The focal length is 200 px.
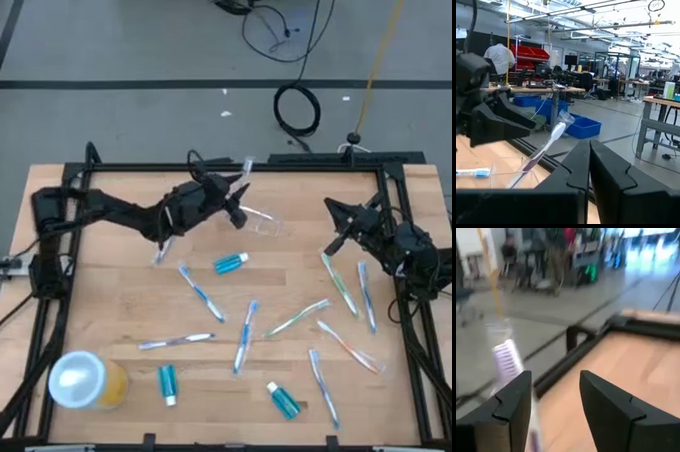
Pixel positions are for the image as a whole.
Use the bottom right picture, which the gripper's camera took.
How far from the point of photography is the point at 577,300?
12.414ft

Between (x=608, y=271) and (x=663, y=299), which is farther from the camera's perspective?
(x=608, y=271)

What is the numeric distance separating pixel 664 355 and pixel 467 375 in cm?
183.2

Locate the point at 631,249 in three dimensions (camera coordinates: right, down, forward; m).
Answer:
(1.441, -2.110, 4.974)

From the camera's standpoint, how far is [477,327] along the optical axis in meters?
2.94

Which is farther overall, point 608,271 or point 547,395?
point 608,271

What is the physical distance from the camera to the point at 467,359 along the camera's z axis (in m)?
2.08

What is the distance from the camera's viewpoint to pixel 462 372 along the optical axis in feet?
6.12

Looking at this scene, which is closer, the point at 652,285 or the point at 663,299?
the point at 663,299

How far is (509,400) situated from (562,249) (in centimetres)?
463.4

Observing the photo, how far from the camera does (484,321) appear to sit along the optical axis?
318.1cm

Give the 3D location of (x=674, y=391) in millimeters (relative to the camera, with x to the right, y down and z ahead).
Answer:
(154, 76, 320)

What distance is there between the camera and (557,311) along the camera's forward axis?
130.39 inches

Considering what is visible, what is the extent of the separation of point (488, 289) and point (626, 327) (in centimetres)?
516.9

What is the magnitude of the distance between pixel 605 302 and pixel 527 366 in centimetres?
210.0

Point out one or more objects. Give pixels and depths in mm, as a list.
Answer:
- white toothbrush [507, 360]: 122 mm

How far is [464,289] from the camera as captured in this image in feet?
9.97

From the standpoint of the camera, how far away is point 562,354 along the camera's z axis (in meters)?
2.10
